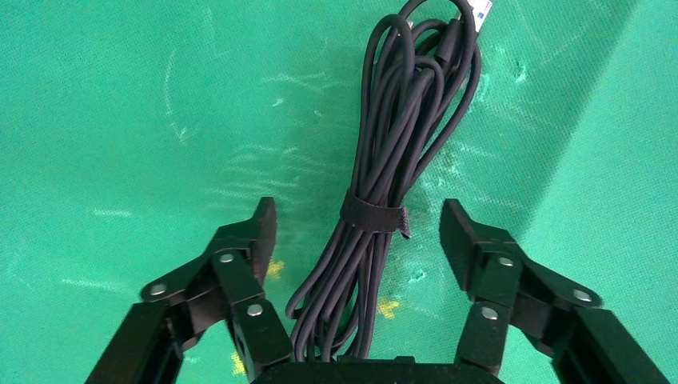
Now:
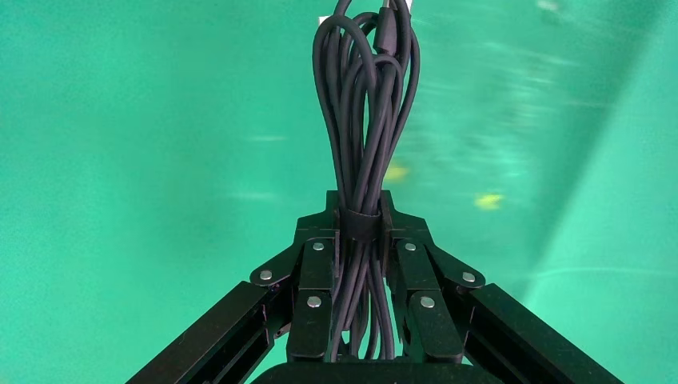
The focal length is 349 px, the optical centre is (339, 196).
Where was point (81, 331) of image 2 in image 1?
out of view
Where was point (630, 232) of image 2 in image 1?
hidden
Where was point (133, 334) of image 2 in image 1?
out of view
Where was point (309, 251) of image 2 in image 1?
on the gripper
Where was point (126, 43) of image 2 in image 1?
out of view
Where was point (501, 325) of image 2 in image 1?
on the gripper
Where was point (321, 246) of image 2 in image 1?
on the gripper
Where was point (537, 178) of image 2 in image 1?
hidden
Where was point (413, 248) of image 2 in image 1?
on the gripper
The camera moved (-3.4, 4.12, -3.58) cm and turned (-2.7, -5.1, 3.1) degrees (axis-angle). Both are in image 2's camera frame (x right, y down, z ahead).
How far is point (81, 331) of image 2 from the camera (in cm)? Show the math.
Same point in image 1: out of view, so can't triangulate
Estimated depth ≈ 27.3 cm
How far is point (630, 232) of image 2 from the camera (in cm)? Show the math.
Same point in image 1: hidden, so can't triangulate
Estimated depth ≈ 21.4 cm
